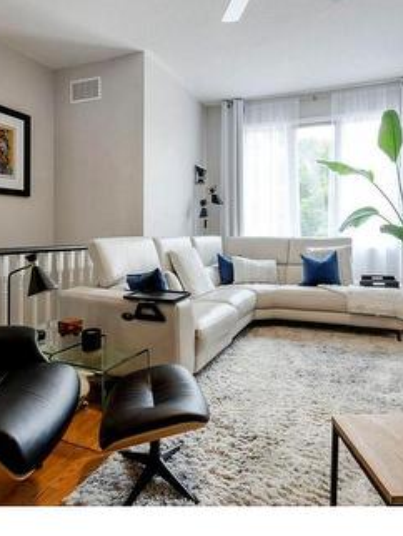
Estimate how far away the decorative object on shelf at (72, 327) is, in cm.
207.8
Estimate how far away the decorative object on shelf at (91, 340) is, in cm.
191.5
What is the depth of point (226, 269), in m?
3.90
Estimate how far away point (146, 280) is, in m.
2.43
